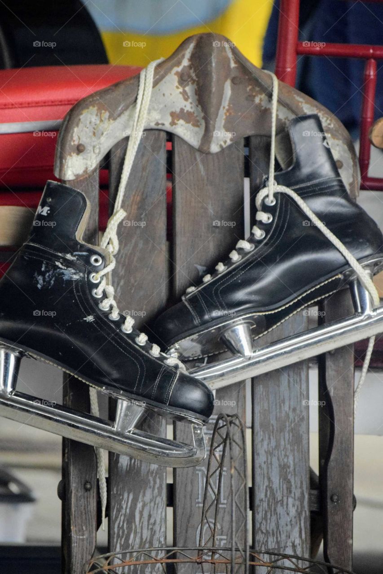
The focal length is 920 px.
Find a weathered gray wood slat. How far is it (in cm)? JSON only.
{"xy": [143, 303], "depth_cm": 121.4}
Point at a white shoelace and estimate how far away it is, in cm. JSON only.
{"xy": [113, 247], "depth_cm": 117.4}
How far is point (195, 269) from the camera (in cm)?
122.0
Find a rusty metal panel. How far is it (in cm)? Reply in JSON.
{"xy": [195, 109], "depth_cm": 121.7}
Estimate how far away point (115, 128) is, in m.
1.194
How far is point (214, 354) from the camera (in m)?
1.228
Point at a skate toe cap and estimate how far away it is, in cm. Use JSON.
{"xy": [192, 396], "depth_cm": 107.3}
